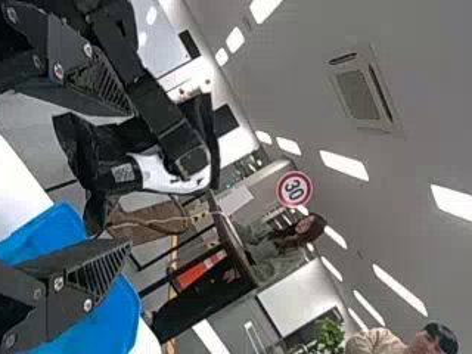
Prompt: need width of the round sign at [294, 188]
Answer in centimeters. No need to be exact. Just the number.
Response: 44

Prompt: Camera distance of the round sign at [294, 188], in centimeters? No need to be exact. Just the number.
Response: 398

